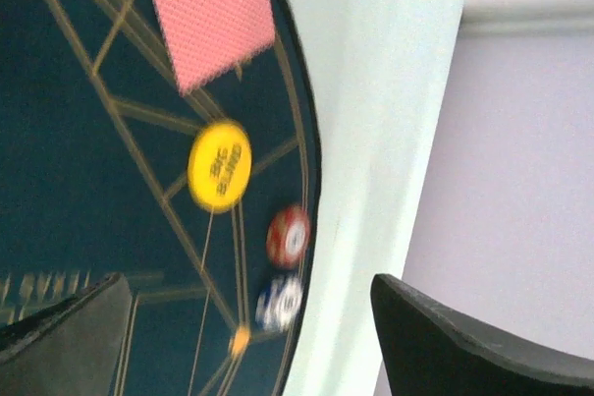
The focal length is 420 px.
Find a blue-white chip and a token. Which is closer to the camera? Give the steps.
Blue-white chip: at (277, 304), depth ~ 32.9 cm
Token: at (220, 154), depth ~ 25.4 cm
Compare the depths: 25.4 < 32.9
Closer to the camera: token
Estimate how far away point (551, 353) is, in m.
0.08
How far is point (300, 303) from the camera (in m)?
0.39
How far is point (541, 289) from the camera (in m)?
0.58
